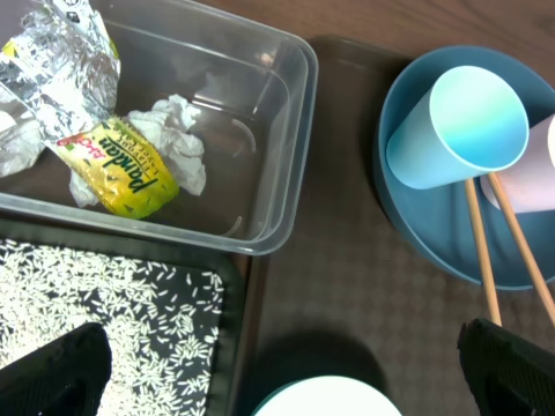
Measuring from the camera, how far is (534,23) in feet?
1.35

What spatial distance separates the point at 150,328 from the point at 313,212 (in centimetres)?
14.6

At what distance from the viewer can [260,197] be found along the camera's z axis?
0.28 m

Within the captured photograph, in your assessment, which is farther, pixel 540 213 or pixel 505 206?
pixel 540 213

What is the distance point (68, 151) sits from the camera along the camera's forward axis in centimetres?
23.7

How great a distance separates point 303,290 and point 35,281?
0.18 meters

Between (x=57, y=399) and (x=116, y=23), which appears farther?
(x=116, y=23)

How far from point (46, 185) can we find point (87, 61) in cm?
11.0

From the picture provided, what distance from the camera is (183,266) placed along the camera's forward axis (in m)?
0.27

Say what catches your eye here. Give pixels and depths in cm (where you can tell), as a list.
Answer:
- black tray [235, 329]: 25.8 cm
- clear tub [282, 163]

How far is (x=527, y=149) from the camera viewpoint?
274 mm

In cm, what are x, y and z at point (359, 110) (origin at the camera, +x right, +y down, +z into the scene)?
(7.2, -8.6, 32.9)

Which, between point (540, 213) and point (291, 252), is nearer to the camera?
point (291, 252)

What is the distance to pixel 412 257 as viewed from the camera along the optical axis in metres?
0.31

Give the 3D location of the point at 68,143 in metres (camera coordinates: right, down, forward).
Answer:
(-0.129, -0.040, 0.234)

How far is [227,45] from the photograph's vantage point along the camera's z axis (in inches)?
9.16

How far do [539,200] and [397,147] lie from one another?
11.3 cm

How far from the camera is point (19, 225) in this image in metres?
0.25
